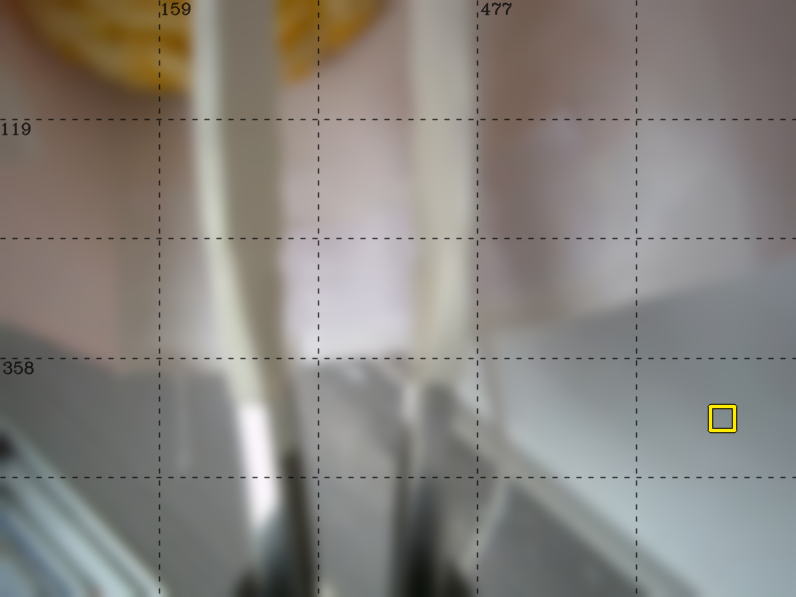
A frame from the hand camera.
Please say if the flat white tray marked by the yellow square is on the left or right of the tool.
Right.
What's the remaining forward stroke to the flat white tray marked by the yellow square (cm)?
5.9 centimeters.
